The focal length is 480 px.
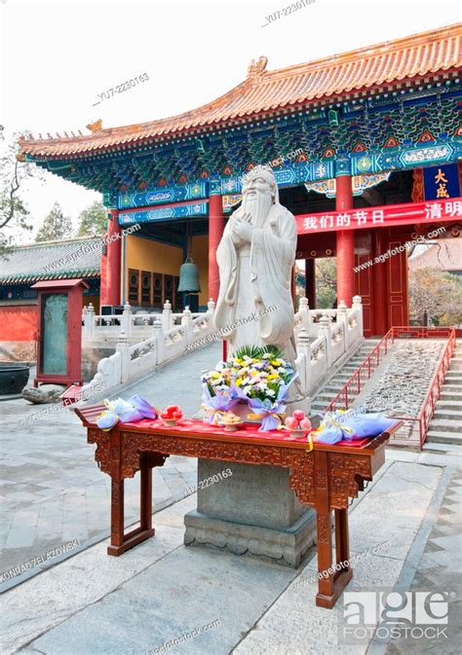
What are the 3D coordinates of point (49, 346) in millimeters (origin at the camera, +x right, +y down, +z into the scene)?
(-4239, 455, 11102)

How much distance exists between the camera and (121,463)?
11.2 feet

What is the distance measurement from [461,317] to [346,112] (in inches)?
816

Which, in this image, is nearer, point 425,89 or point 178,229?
point 425,89

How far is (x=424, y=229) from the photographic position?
14016 millimetres

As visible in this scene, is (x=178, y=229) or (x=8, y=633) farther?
(x=178, y=229)

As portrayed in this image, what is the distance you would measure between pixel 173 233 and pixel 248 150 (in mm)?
5723

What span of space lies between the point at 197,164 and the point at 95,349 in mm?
6439

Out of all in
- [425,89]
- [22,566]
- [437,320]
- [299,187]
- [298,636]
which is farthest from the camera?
[437,320]

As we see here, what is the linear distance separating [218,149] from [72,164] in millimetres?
5105

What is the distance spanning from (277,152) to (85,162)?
20.6 feet

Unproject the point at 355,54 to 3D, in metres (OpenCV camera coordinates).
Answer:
(4.01, -8.80, 15.35)

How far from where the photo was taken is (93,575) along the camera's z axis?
10.1ft

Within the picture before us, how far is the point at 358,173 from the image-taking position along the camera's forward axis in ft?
41.4

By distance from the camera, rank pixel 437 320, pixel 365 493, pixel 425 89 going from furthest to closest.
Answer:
pixel 437 320 → pixel 425 89 → pixel 365 493

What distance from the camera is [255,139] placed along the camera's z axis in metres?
13.4

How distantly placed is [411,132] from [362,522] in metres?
10.8

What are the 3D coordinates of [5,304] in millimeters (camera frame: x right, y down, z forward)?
(-8805, -913, 18578)

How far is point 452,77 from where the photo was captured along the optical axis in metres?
9.91

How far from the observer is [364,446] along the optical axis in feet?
8.68

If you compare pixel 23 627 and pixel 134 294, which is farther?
pixel 134 294

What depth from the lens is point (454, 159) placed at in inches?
459

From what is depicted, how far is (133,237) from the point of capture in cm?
1655
